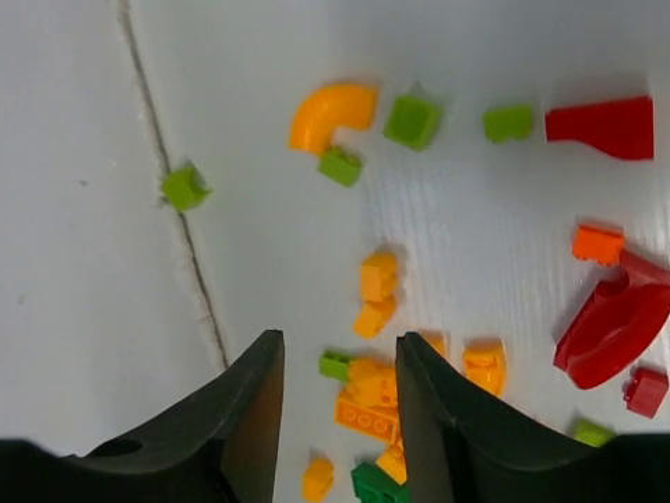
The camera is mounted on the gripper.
(1) Can you confirm whether the gripper is to the right of the green brick at pixel (x=415, y=118)?
a) Yes b) No
Solution: b) No
(2) Toward the red lego brick at pixel (x=616, y=127): must the green brick at pixel (x=415, y=118) shift left or right in the frame?
a) left b) right
Solution: b) right
(3) Straight-line check: does the orange curved lego at pixel (x=346, y=104) lie more than 20 centimetres from the fingertips?
a) No b) Yes
Solution: a) No
